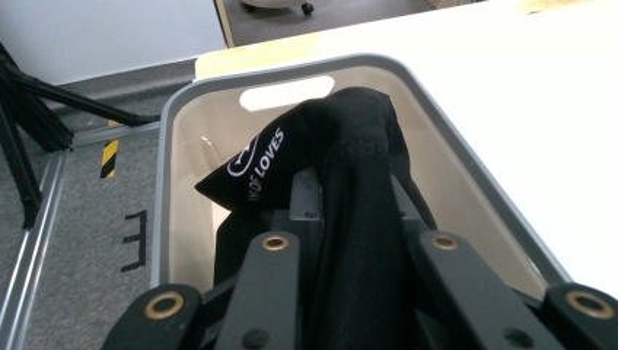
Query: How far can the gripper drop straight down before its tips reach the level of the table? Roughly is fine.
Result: About 6in.
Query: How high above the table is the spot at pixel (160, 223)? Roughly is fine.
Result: About 4in.
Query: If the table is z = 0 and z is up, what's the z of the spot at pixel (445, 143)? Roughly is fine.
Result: About 3in.
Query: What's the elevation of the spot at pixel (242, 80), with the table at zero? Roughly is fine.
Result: About 4in.
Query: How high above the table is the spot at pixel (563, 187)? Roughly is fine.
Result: About 0in.
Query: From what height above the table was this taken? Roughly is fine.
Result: About 10in.
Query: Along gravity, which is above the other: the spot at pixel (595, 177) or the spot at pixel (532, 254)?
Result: The spot at pixel (532, 254).
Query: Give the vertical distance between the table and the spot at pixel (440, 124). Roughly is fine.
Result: About 4in.
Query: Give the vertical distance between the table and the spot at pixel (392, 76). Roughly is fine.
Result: About 3in.
